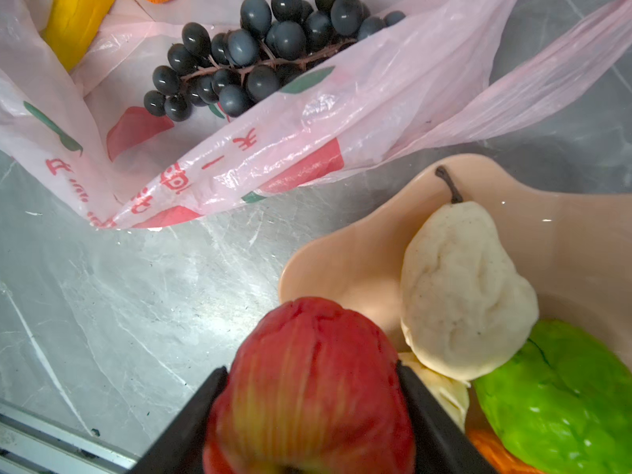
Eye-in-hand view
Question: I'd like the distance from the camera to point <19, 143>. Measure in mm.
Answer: roughly 139 mm

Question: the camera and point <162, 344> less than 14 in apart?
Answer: yes

